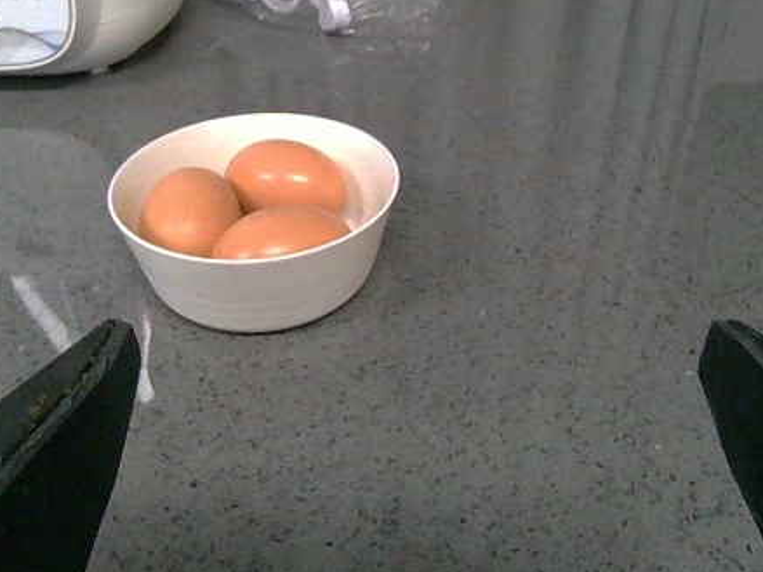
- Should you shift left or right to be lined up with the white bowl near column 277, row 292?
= left
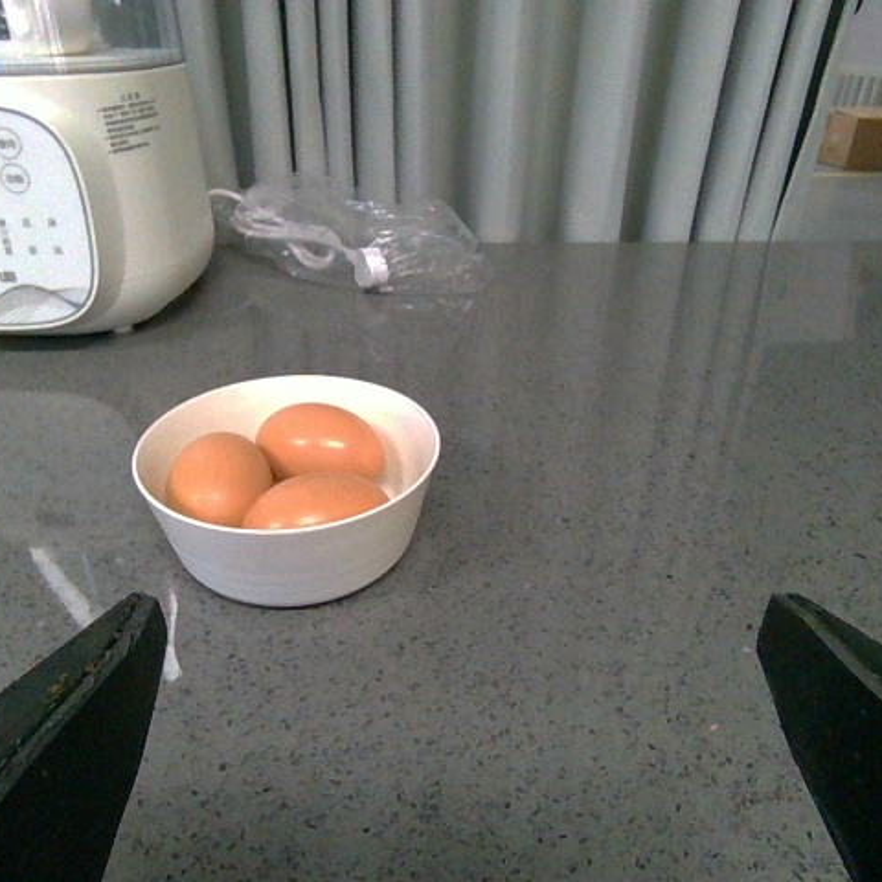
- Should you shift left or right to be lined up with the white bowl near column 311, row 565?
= left
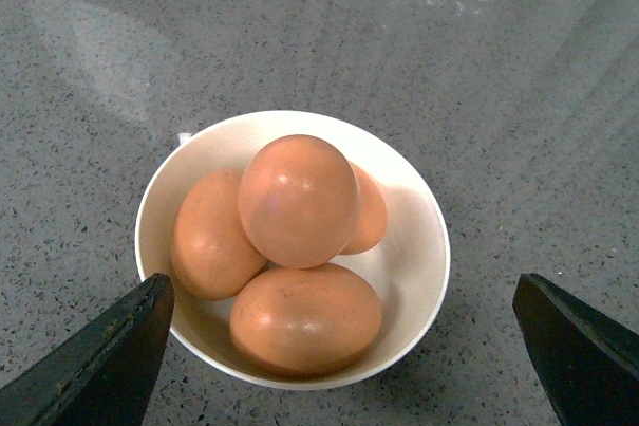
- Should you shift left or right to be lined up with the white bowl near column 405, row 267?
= right
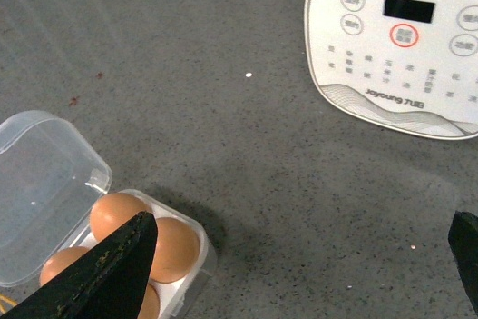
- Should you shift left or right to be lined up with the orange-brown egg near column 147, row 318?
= left
